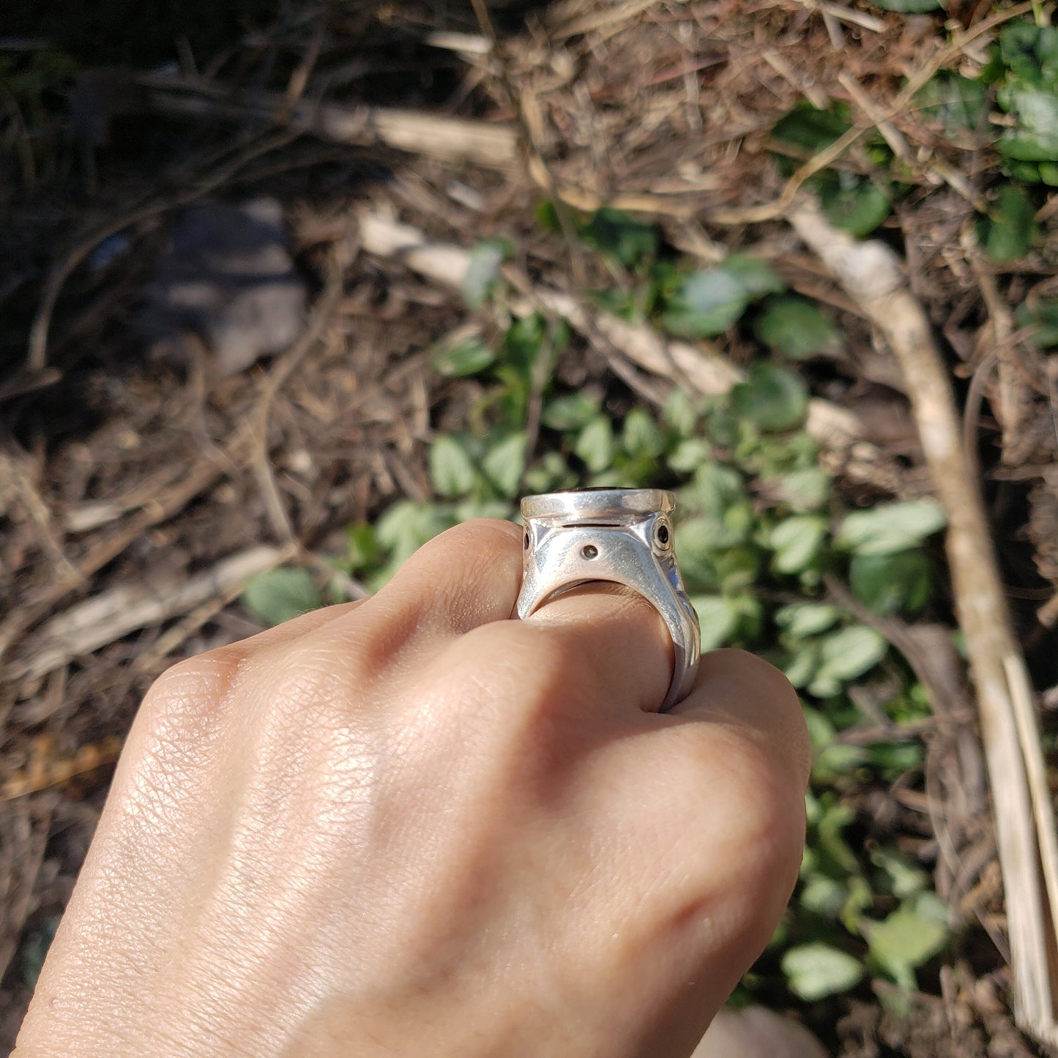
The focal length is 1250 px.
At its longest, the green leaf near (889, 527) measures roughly 43 mm.
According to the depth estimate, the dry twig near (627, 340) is 545 mm from the camera.
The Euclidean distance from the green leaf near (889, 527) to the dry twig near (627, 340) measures 145 mm.
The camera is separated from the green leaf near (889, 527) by 470 mm.
